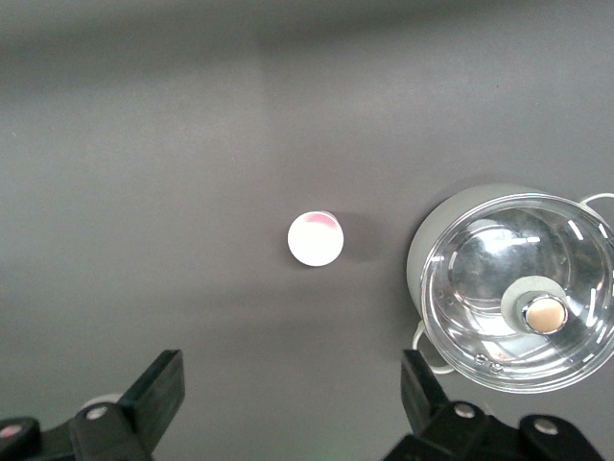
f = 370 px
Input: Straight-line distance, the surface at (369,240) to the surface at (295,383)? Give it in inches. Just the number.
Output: 11.3
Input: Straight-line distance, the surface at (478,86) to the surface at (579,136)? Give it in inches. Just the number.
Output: 6.3
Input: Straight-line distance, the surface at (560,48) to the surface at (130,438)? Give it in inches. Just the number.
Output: 25.3
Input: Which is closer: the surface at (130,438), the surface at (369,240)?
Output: surface at (130,438)
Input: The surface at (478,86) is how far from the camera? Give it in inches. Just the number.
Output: 20.7
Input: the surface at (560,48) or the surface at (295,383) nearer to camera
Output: surface at (560,48)
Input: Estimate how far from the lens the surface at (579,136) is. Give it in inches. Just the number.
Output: 20.5
